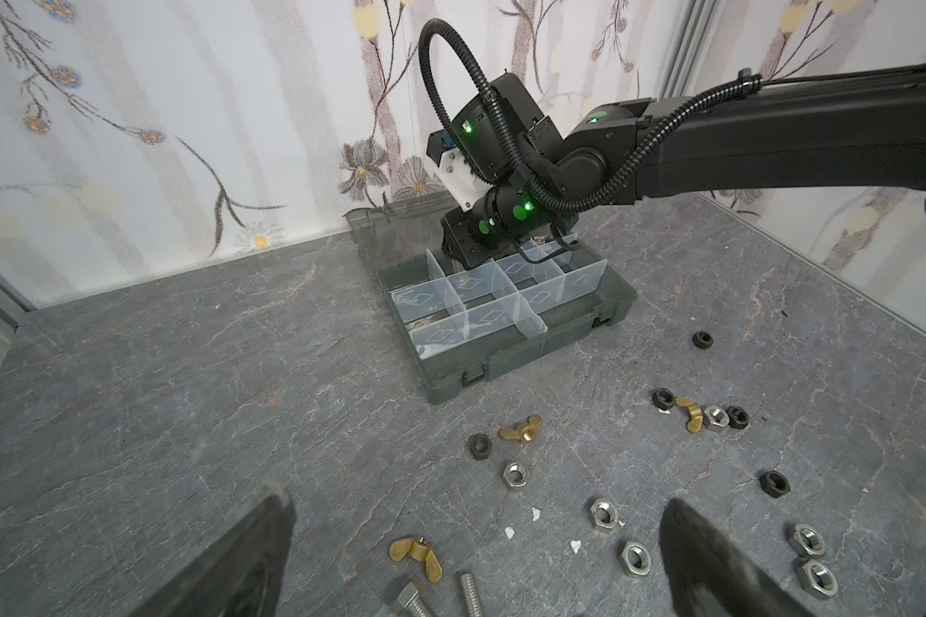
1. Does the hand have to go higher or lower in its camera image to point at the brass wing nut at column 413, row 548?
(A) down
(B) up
A
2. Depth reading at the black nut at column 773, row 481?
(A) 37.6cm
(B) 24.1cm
A
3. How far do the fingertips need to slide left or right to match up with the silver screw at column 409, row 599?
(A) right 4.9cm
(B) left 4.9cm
B
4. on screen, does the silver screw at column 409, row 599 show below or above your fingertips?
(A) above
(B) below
B
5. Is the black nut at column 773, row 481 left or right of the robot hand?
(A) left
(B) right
B
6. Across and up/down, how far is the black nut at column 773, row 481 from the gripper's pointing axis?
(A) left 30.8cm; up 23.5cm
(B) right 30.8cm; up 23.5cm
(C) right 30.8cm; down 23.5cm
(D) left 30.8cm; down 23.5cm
C
